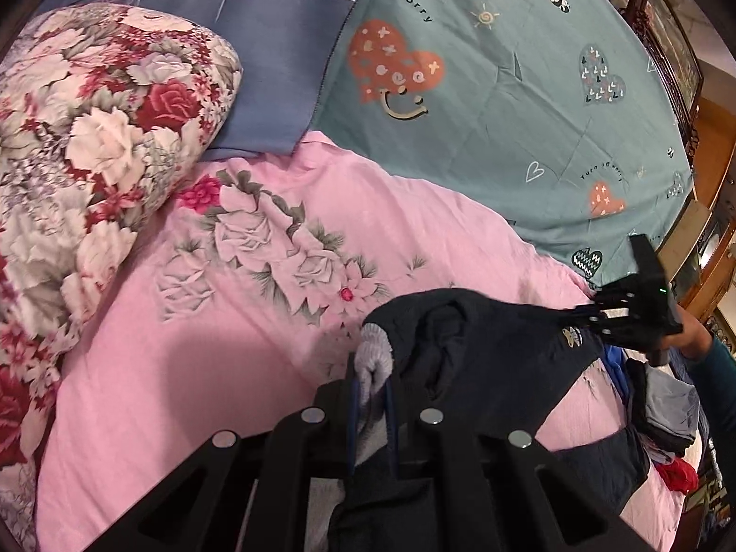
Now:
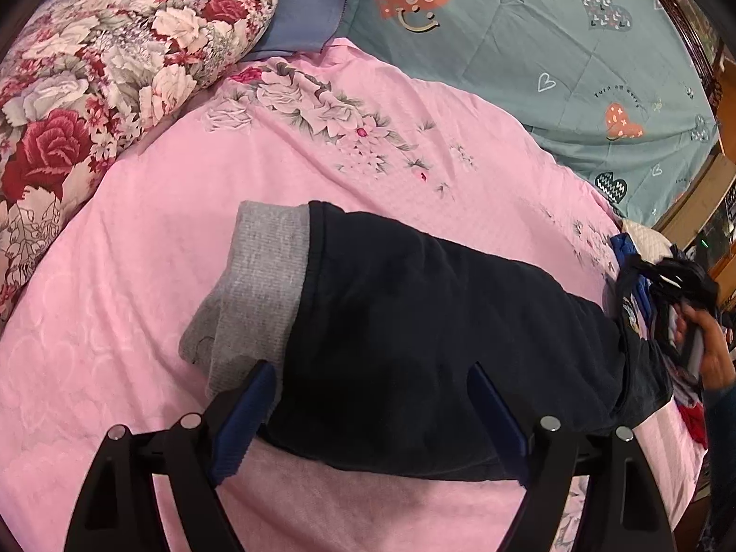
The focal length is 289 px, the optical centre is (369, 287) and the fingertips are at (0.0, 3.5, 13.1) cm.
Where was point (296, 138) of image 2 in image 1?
[270, 324]
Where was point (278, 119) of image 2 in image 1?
[246, 287]
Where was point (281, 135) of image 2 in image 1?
[251, 321]
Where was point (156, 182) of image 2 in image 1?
[118, 417]
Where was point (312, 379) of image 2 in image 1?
out of view
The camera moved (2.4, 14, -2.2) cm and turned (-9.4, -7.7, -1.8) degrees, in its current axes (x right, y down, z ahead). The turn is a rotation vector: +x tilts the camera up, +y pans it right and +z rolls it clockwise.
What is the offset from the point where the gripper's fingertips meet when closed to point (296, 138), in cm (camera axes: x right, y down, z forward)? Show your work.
Match in image 1: (270, 324)
Lens distortion: too large to triangulate
Depth ≈ 25.3 cm
Right of the camera ≈ -7.2 cm
Down from the camera ≈ -14.7 cm
Offset = (right, down, depth) − fingertips = (-7.2, -14.7, 25.3) − (0.0, 3.5, 13.1) = (-7.2, -18.2, 12.2) cm
Between the fingers? no
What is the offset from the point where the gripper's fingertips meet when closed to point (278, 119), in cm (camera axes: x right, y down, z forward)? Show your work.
Match in image 1: (246, 287)
Lens distortion: too large to triangulate
Depth ≈ 25.9 cm
Right of the camera ≈ -9.6 cm
Down from the camera ≈ -17.8 cm
Offset = (right, down, depth) − fingertips = (-9.6, -17.8, 25.9) − (0.0, 3.5, 13.1) = (-9.6, -21.3, 12.8) cm
Between the fingers? no
